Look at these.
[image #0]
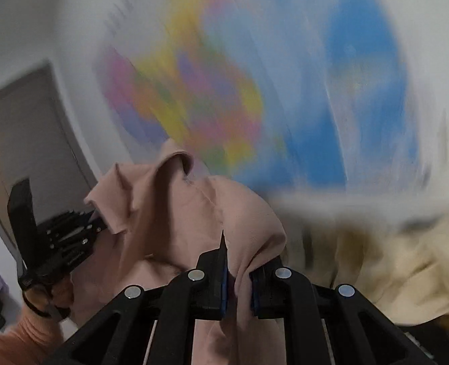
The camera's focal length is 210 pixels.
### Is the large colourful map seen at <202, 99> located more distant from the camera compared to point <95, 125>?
No

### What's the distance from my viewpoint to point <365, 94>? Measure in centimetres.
21.2

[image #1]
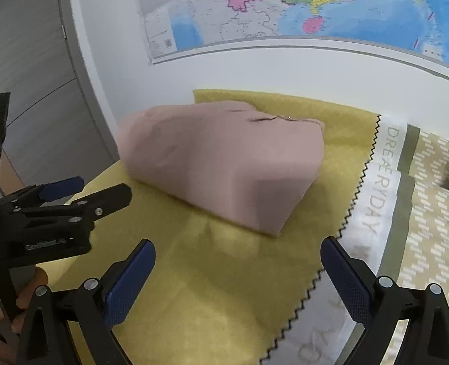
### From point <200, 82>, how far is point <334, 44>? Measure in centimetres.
31.5

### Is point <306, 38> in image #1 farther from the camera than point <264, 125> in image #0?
No

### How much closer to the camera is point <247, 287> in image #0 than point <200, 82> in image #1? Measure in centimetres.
36.4

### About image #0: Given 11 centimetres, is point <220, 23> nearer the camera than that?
No

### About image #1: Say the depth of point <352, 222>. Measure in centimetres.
17.5

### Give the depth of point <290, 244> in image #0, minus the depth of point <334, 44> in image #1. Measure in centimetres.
24.4

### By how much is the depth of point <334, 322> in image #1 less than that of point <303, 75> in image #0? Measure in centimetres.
14.3

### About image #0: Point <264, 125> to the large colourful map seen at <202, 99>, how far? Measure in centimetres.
14.6

